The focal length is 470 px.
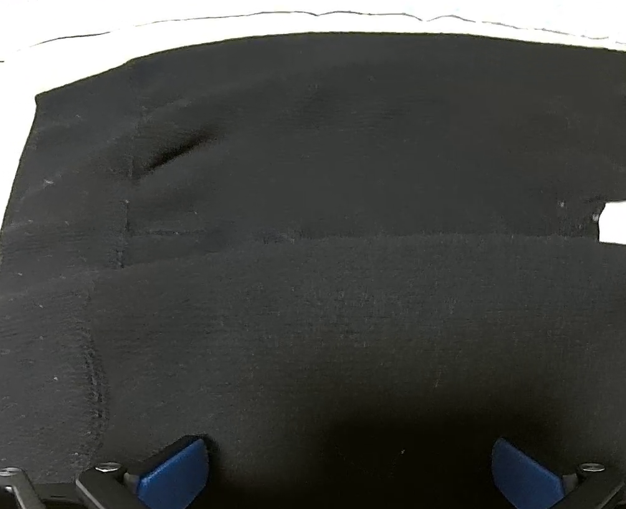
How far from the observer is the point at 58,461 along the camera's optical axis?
12.5 cm

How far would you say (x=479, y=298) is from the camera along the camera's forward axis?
5.61 inches

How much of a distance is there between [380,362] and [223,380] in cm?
4.8

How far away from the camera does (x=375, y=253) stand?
152 millimetres

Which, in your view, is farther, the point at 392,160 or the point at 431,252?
the point at 392,160

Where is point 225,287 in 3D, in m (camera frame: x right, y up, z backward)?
(-0.028, -0.010, -0.146)

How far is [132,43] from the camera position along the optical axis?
0.839 ft

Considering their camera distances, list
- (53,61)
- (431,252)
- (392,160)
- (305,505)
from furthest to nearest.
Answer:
(53,61), (392,160), (431,252), (305,505)

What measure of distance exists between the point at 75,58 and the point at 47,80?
0.073 feet

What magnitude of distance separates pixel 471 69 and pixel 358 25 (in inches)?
2.91

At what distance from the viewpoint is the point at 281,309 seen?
0.141m

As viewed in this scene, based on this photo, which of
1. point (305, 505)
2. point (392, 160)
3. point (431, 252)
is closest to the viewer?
point (305, 505)

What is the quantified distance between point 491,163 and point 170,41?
0.654 feet

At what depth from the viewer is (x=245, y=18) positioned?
266mm

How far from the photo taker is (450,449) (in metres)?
0.123

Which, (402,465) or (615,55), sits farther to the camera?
(615,55)

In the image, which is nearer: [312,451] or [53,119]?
[312,451]

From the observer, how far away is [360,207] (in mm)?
188

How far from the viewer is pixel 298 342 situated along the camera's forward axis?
13.6 centimetres

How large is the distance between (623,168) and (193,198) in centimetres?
22.3

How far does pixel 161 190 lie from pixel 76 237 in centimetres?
4.3

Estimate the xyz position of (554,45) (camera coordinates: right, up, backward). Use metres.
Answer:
(0.155, 0.147, -0.258)

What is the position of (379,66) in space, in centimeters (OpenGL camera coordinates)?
(3.4, 10.3, -23.6)
